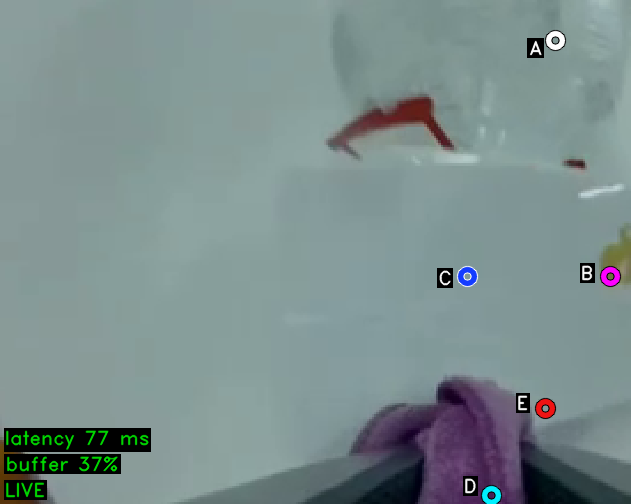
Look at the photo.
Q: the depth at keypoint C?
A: ~107 millimeters
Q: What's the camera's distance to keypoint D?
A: ~75 millimeters
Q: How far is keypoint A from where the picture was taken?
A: ~176 millimeters
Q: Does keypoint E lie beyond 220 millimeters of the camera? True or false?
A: False
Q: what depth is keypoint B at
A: ~112 millimeters
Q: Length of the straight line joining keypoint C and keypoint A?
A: ~186 millimeters
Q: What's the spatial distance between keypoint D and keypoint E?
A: ~55 millimeters
